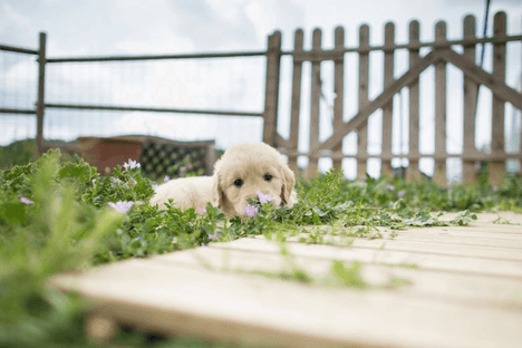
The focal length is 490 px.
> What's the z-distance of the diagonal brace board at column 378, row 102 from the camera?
Its depth is about 282.5 centimeters.
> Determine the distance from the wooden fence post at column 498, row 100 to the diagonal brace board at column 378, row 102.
About 63.0 centimeters, straight-line.
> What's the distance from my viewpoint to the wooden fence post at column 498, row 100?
Its depth is about 265.6 centimeters.
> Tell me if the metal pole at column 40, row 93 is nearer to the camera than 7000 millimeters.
yep
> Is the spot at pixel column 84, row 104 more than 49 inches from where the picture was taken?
yep
